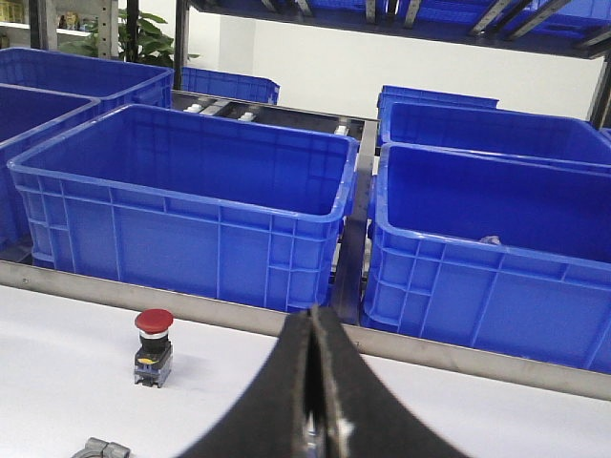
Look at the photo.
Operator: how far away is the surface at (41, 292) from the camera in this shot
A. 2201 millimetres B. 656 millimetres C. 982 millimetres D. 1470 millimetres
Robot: B
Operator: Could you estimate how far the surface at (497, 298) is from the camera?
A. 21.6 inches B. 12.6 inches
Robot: A
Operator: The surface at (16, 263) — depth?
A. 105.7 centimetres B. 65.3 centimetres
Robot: B
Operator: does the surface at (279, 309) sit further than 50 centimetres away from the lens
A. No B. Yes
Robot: B
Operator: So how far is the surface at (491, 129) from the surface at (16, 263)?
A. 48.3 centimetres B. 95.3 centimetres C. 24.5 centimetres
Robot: B
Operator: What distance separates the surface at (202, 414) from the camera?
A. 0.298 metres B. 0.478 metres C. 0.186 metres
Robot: B
